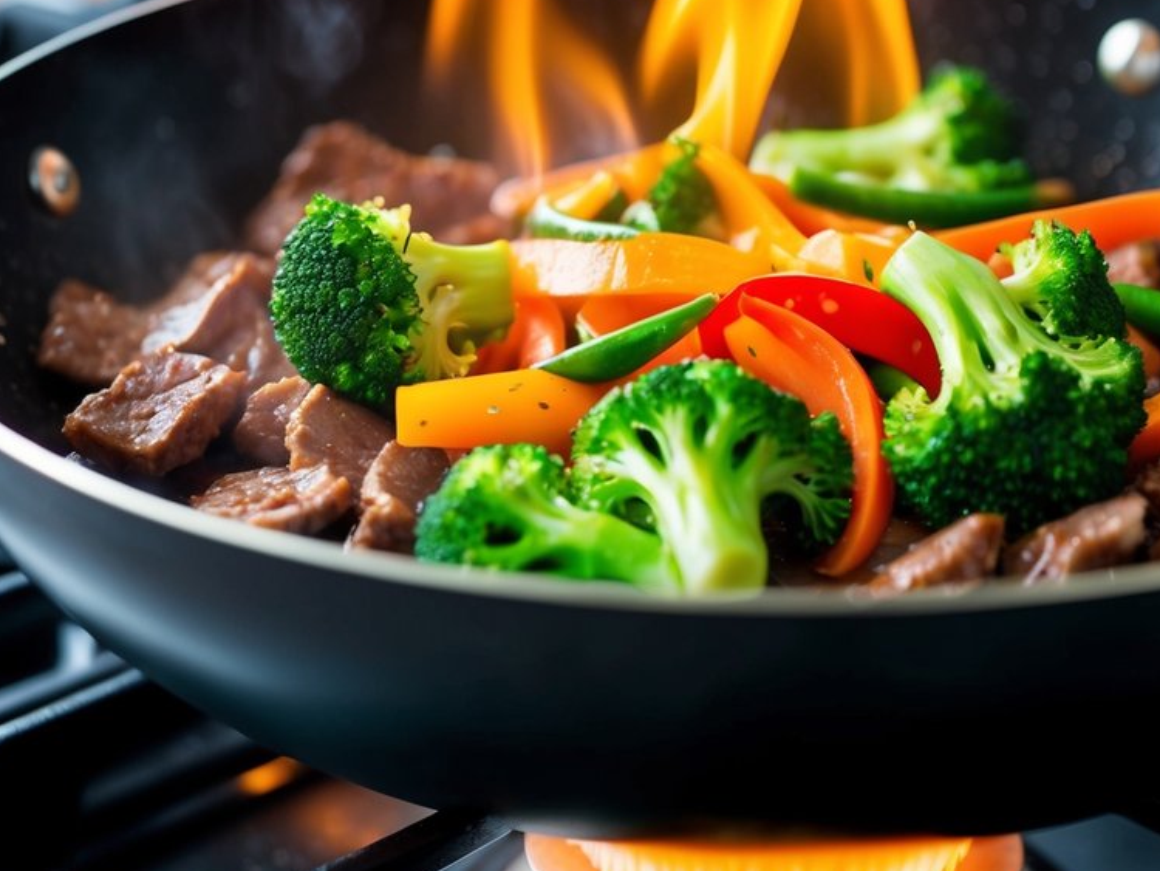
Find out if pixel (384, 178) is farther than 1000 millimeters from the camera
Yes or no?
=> No
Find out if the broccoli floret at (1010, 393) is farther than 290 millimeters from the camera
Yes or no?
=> Yes
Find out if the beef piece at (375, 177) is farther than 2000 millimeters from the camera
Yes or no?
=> No
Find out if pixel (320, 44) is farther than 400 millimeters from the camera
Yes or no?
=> Yes
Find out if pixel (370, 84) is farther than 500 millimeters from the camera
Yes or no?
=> Yes
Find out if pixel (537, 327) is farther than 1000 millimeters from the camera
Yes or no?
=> No
